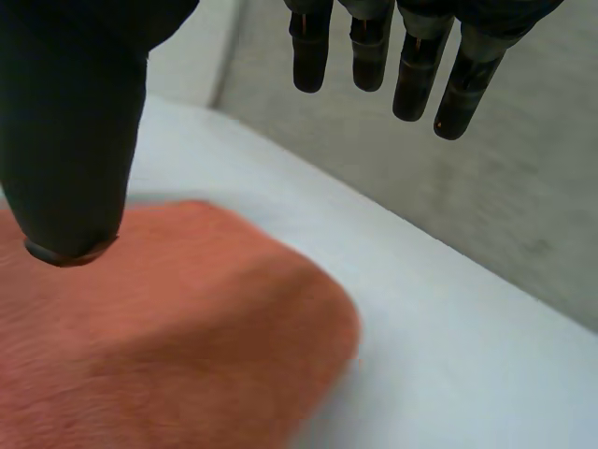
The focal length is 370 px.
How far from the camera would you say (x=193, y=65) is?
0.832 meters

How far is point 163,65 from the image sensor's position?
777 mm

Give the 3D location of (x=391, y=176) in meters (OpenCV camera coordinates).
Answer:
(0.180, -0.085, 0.698)

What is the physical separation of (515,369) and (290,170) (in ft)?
1.421

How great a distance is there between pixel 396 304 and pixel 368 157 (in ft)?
1.340

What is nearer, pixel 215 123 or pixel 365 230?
pixel 365 230

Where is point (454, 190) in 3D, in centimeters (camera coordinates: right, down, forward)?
(27.2, -5.3, 62.8)

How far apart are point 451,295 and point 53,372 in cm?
41.5

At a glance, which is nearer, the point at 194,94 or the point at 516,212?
the point at 516,212

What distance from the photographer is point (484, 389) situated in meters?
0.307

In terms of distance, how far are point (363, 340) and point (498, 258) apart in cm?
40.3

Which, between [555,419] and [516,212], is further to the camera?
[516,212]

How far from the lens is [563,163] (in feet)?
1.741

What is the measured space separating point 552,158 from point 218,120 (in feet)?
1.964

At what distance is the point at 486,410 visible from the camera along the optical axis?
28.5 cm

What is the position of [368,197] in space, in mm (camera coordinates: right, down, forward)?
(145, -47, 736)

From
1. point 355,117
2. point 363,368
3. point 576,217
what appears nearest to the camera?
point 363,368

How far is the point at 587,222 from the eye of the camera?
20.47 inches

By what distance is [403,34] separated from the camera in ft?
2.139

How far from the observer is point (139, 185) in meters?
0.391

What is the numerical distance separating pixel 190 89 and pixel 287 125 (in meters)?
0.244

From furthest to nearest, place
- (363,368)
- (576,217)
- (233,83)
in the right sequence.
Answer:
1. (233,83)
2. (576,217)
3. (363,368)

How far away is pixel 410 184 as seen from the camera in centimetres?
67.6
